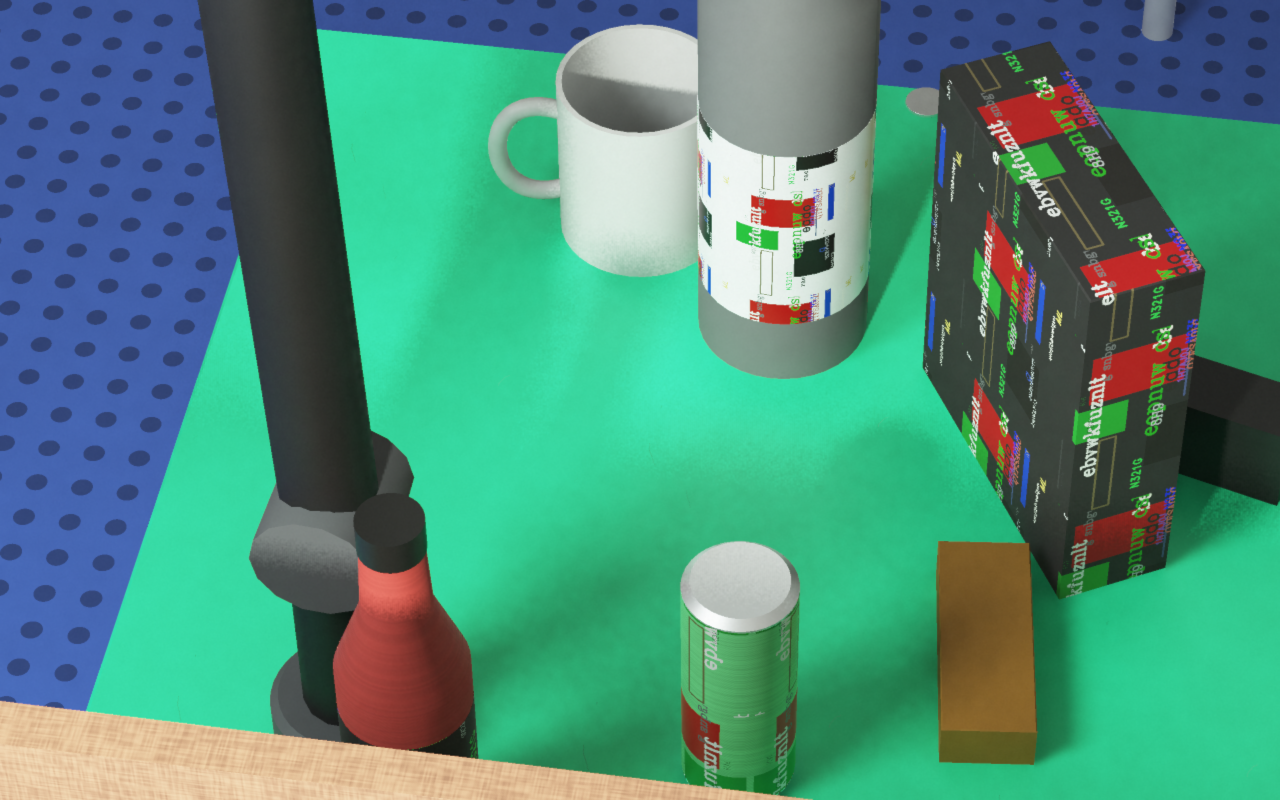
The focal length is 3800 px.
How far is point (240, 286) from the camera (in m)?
2.001
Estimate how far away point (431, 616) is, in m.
1.613
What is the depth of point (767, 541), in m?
1.874
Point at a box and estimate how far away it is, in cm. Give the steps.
Pixel: (1059, 317)
Edge pixels: (1047, 579), (1077, 83)
Size in pixels = √((1077 − 1047)² + (579 − 83)²) = 497 px
Actual size ≈ 24.3 cm
Depth = focal length × actual size ÷ size in pixels = 3800 × 24.3 ÷ 497 = 185.8 cm
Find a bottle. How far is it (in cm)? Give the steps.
Pixel: (402, 644)
Edge pixels: (344, 632), (454, 624)
Size in pixels = √((454 − 344)² + (632 − 624)²) = 110 px
Actual size ≈ 4.7 cm
Depth = focal length × actual size ÷ size in pixels = 3800 × 4.7 ÷ 110 = 162.4 cm
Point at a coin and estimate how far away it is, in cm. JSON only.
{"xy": [923, 102], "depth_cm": 209.1}
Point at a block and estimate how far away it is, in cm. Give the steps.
Pixel: (985, 653)
Edge pixels: (937, 653), (1033, 652)
Size in pixels = √((1033 − 937)² + (653 − 652)²) = 96 px
Actual size ≈ 4.5 cm
Depth = focal length × actual size ÷ size in pixels = 3800 × 4.5 ÷ 96 = 178.1 cm
